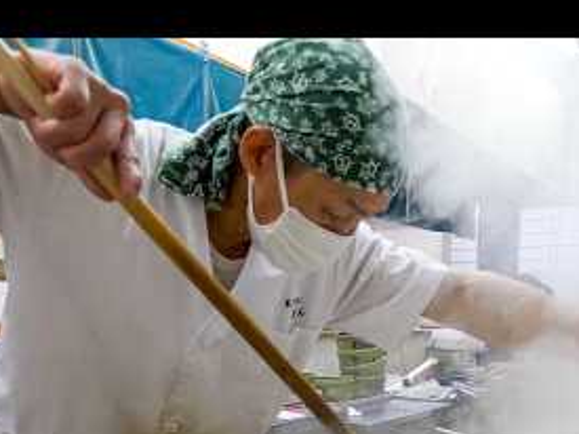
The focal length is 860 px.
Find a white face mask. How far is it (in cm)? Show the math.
Location: (293, 234)
Edge pixels: (249, 175), (321, 268)
Size in the image = √((321 - 249)² + (268 - 175)²) = 118 px
True size ≈ 17.0 cm
Distance = focal length × true size / size in the image = 860 × 17.0 / 118 = 123.9 cm
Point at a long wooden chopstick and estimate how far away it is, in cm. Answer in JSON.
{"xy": [194, 270], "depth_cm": 94.0}
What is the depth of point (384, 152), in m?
1.159
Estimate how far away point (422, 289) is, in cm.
151.1
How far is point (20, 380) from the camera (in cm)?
121.6
